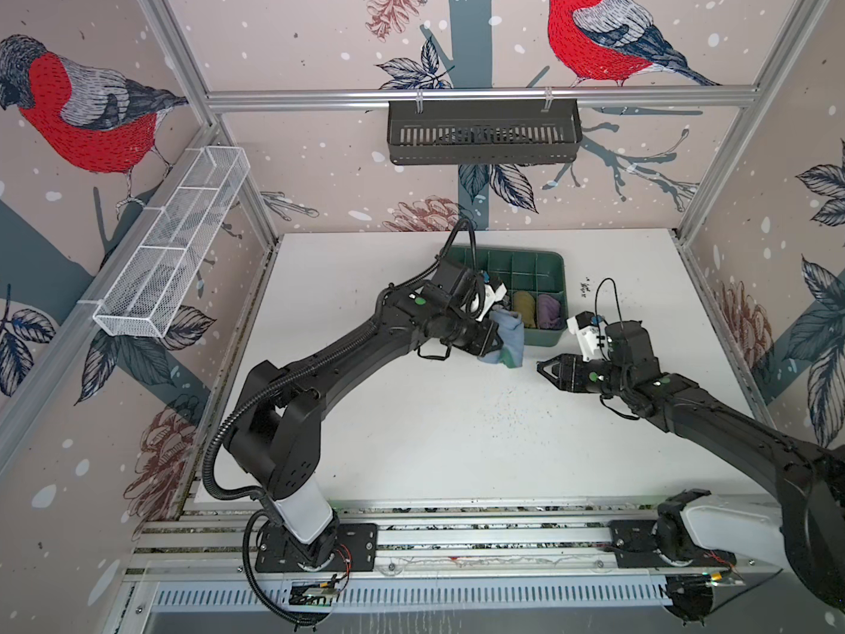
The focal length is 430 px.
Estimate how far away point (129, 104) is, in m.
0.76
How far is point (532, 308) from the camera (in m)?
0.99
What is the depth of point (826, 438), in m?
0.79
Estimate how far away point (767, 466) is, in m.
0.47
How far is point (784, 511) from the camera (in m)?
0.44
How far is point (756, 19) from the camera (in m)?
0.84
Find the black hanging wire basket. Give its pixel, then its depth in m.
(443, 131), 1.075 m
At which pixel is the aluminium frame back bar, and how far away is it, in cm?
(747, 100), 93.6 cm
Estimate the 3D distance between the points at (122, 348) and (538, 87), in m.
0.94
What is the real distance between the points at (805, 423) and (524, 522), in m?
0.58
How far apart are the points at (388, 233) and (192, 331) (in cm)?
54.6
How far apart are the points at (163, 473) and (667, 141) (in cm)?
129.7
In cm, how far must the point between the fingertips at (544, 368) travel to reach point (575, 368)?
10.9
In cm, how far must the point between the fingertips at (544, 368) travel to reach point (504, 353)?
11.0
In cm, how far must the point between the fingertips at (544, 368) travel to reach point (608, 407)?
14.7
